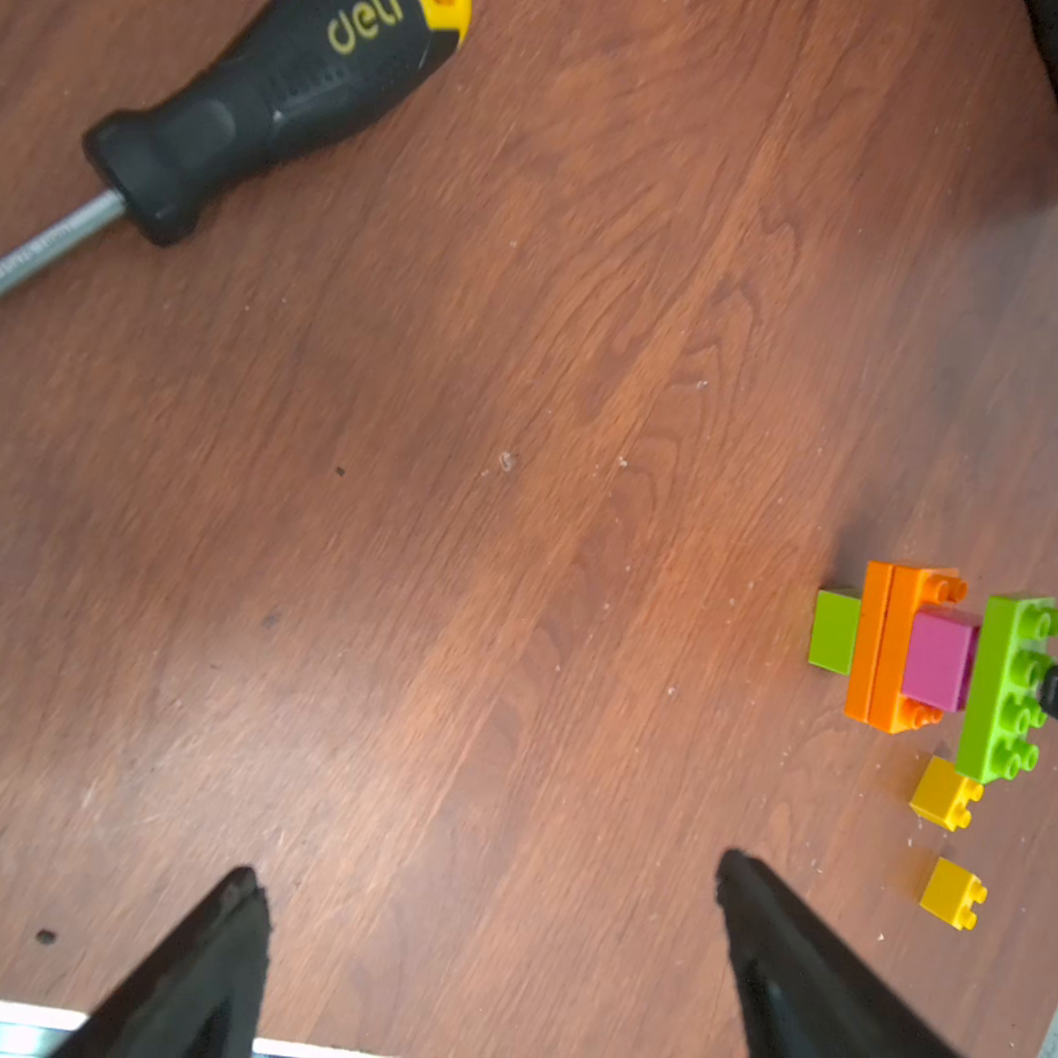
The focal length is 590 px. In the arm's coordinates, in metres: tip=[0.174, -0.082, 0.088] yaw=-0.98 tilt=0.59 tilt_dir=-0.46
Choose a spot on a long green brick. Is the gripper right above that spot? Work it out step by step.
Long green brick: pixel (993, 755)
Spot straight below the gripper: (351, 678)
Offset right in the picture ≈ 0.222 m
Offset up in the picture ≈ -0.051 m
Picture right, in the arm's axes = (cos(yaw), sin(yaw)) = (cos(-0.98), sin(-0.98)) = (0.557, -0.830)
Picture up, in the arm's axes = (-sin(yaw), cos(yaw)) = (0.830, 0.557)
Move = offset right × picture right + offset up × picture up = 0.222 × (0.557, -0.830) + (-0.051) × (0.830, 0.557) = (0.081, -0.213) m
New position = tip + move = (0.174, -0.082) + (0.081, -0.213) = (0.255, -0.295) m
Distance to move = √(0.081² + (-0.213)²) = 0.228 m
Lined up (within 0.02 m)? 0.228 ≥ 0.02, so no
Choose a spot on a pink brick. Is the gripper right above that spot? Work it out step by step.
Pink brick: pixel (946, 629)
Spot straight below the gripper: (351, 678)
Offset right in the picture ≈ 0.219 m
Offset up in the picture ≈ -0.009 m, ignoring height (the point only appears above the landing spot because of the viewpoint)
Picture right, in the arm's axes = (cos(yaw), sin(yaw)) = (cos(-0.98), sin(-0.98)) = (0.557, -0.830)
Picture up, in the arm's axes = (-sin(yaw), cos(yaw)) = (0.830, 0.557)
Move = offset right × picture right + offset up × picture up = 0.219 × (0.557, -0.830) + (-0.009) × (0.830, 0.557) = (0.115, -0.187) m
New position = tip + move = (0.174, -0.082) + (0.115, -0.187) = (0.289, -0.269) m
Distance to move = √(0.115² + (-0.187)²) = 0.220 m
Lined up (within 0.02 m)? 0.220 ≥ 0.02, so no
